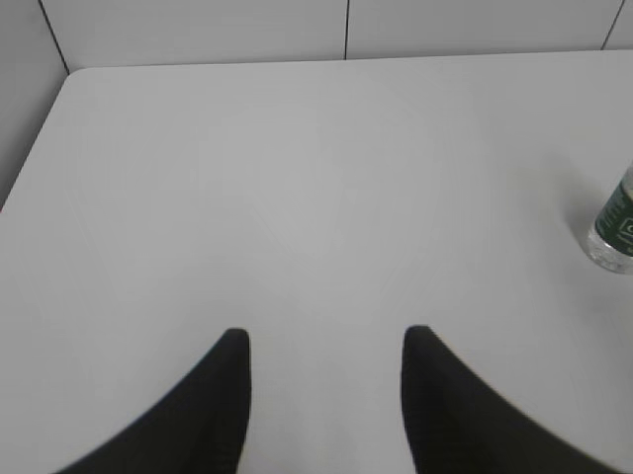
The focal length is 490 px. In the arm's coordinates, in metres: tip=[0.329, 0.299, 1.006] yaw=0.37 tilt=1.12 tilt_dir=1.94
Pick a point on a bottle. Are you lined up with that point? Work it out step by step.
Bottle: at (609, 239)
Spot straight below the gripper: below the picture
Error right in the picture: about 0.241 m
Error up in the picture: about 0.218 m
Picture right, in the arm's axes = (cos(yaw), sin(yaw)) = (cos(0.37), sin(0.37)) = (0.932, 0.362)
Picture up, in the arm's axes = (-sin(yaw), cos(yaw)) = (-0.362, 0.932)
Move = error right * picture right + error up * picture up = 0.241 * (0.932, 0.362) + 0.218 * (-0.362, 0.932) = (0.146, 0.290) m
Target = tip + move = (0.329, 0.299) + (0.146, 0.290) = (0.475, 0.589) m
Length of the move = sqrt(0.146^2 + 0.290^2) = 0.325 m
Lined up (within 0.02 m)? 0.325 >= 0.02, so no
